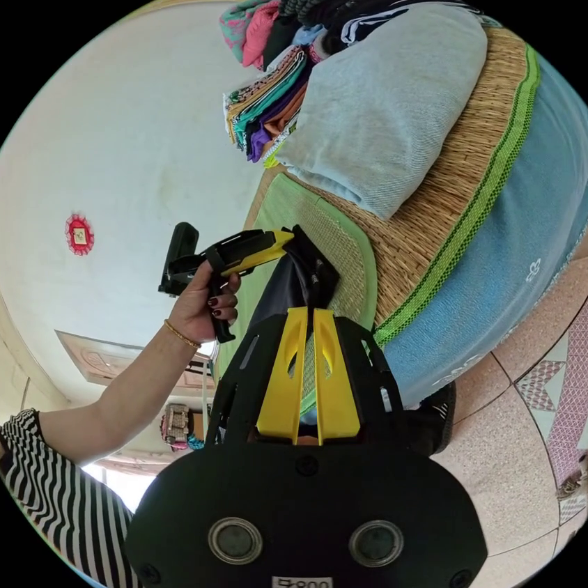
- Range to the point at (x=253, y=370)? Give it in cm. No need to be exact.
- About 8 centimetres
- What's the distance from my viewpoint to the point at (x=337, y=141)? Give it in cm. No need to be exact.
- About 23 centimetres
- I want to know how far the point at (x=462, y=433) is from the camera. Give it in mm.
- About 446 millimetres
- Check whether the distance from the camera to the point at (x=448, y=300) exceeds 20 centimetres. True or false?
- False
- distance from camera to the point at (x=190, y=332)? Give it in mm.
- About 266 millimetres
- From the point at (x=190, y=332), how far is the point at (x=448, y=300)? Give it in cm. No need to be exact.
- About 32 centimetres
